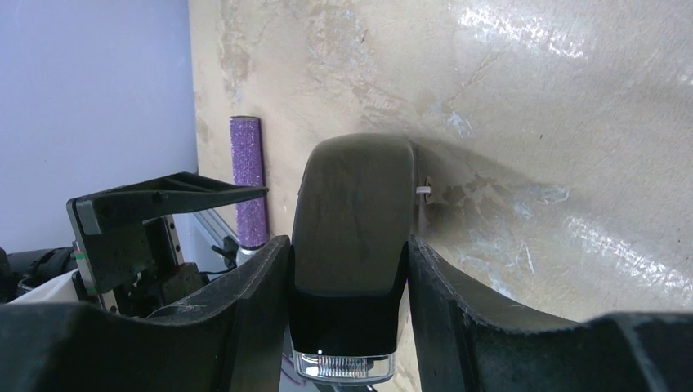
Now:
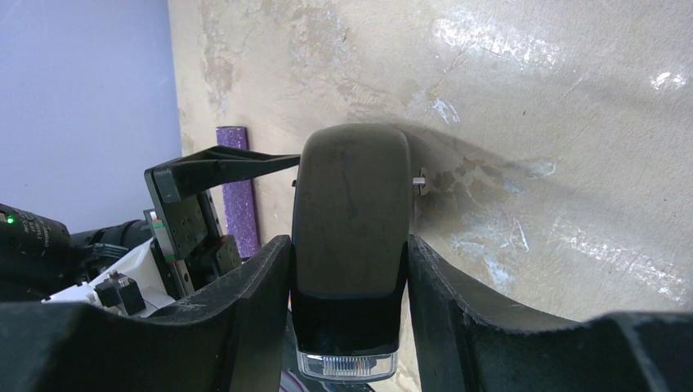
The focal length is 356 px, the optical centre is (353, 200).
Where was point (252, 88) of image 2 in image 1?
[267, 80]
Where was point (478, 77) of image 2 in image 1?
[497, 94]
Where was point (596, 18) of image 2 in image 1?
[626, 47]
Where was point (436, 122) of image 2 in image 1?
[450, 135]
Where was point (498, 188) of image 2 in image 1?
[508, 208]
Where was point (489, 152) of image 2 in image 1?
[501, 171]
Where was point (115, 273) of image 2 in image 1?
moved
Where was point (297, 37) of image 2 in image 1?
[315, 33]
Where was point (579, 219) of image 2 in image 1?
[588, 249]
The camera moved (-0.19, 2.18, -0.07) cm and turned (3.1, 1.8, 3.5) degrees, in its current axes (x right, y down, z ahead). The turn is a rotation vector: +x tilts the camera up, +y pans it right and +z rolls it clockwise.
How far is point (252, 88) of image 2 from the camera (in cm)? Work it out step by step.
In image 1: (267, 80)
Lens distortion: small
Without the rotation = (267, 80) rotated by (-3.1, -1.8, -3.5) degrees = (250, 106)
Shift in y = 106 - 88 = 18 px
Pixels from centre = 106 - 200 = -94 px
Depth = (focal length · move down - pixels from centre · move ahead) / shift = (356 · 2.18 - (-94) · (-0.07)) / 18 = (776.08 - 6.58) / 18 = 769.5 / 18 = 42.8 cm
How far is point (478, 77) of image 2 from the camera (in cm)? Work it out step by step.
In image 1: (497, 94)
Lens distortion: small
Without the rotation = (497, 94) rotated by (-3.1, -1.8, -3.5) degrees = (476, 108)
Shift in y = 108 - 77 = 31 px
Pixels from centre = 108 - 200 = -92 px
Depth = (focal length · move down - pixels from centre · move ahead) / shift = (356 · 2.18 - (-92) · (-0.07)) / 31 = (776.08 - 6.44) / 31 = 769.64 / 31 = 24.8 cm
